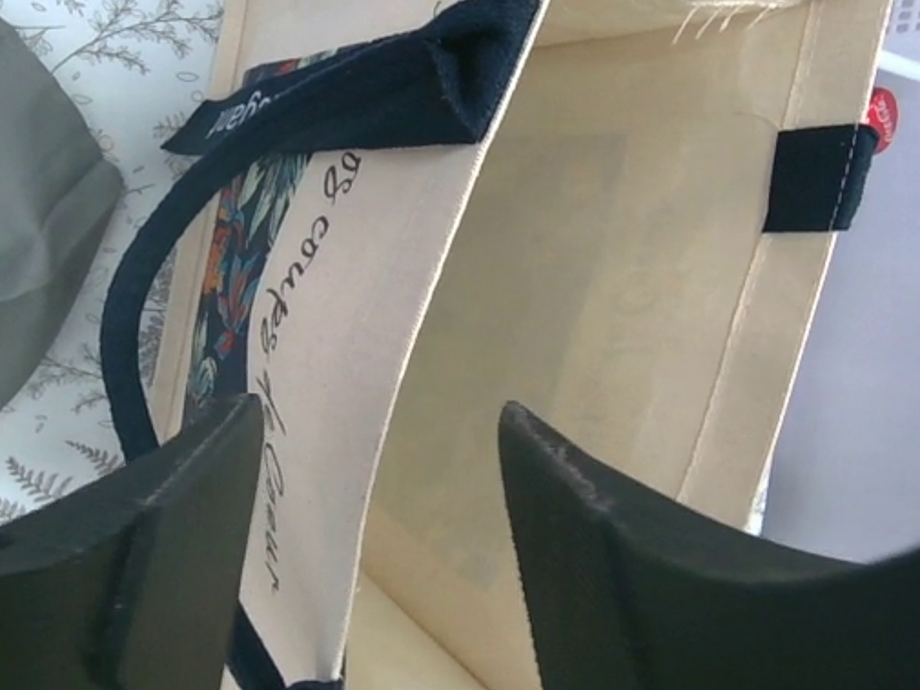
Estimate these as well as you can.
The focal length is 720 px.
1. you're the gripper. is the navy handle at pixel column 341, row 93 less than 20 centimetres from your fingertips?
yes
